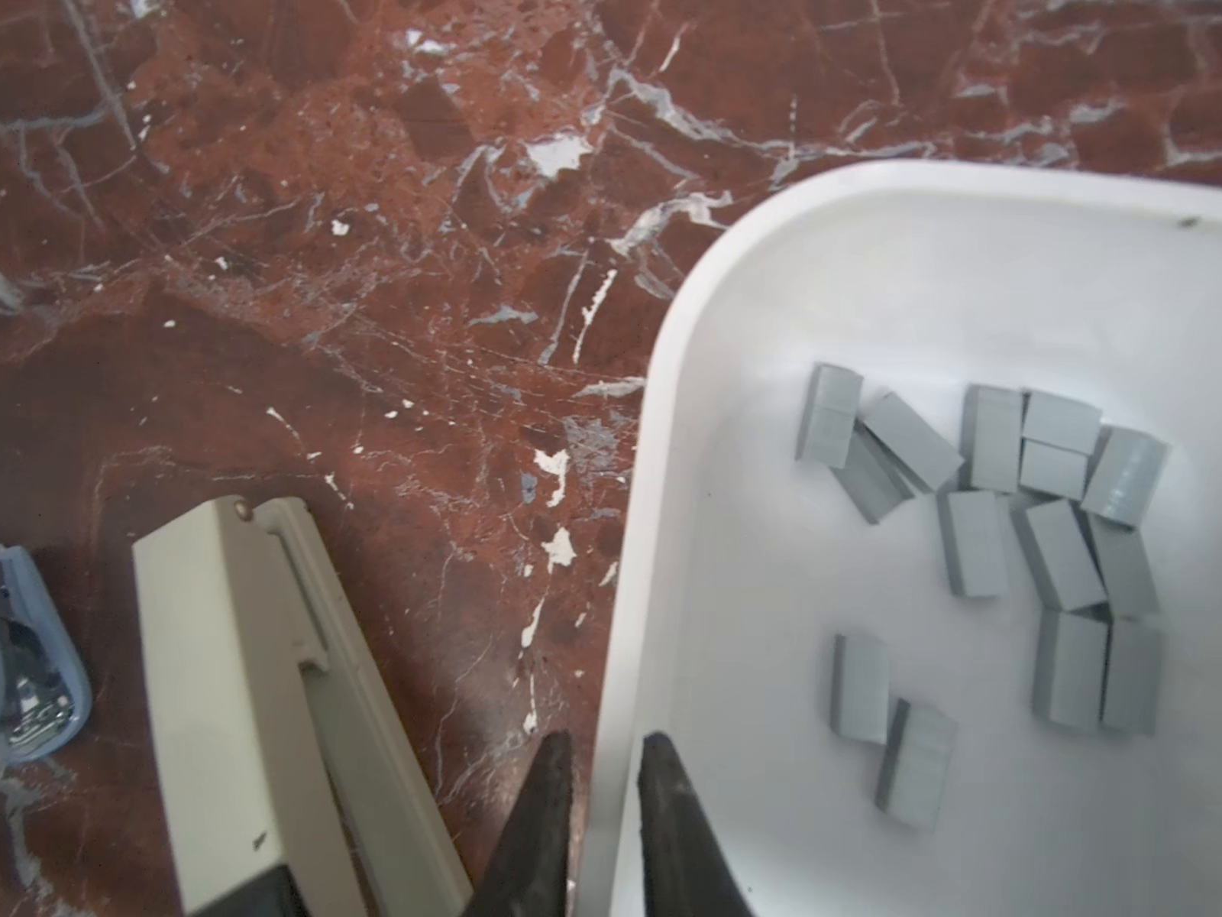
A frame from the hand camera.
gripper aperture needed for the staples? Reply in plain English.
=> The breadth of the staples is about 0.015 metres.
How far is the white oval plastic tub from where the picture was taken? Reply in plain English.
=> The distance from the camera to the white oval plastic tub is 0.093 metres.
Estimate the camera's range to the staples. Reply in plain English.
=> The camera sees the staples at a depth of 0.142 metres.
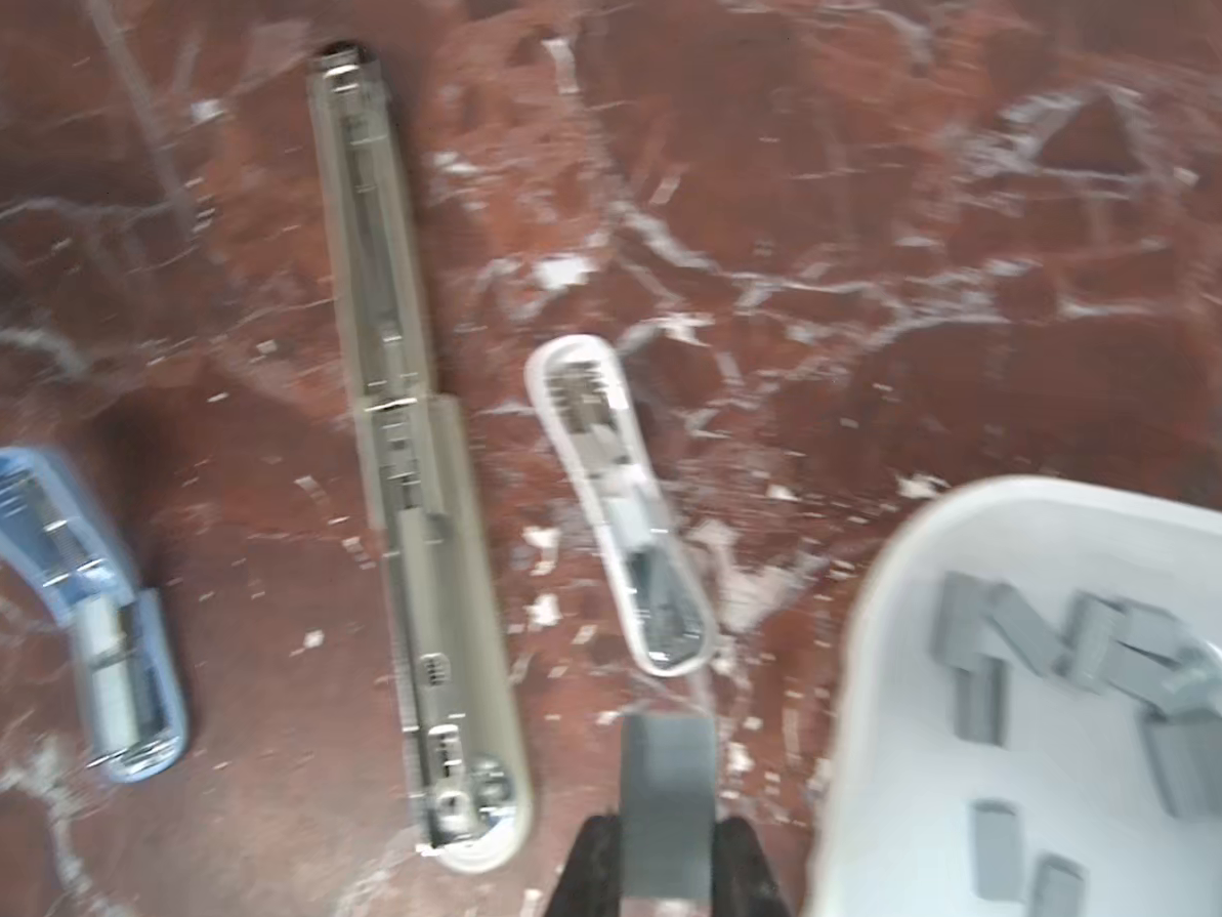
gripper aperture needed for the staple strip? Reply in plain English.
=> The breadth of the staple strip is about 0.013 metres.
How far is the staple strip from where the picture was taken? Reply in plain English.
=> The distance from the camera to the staple strip is 0.095 metres.
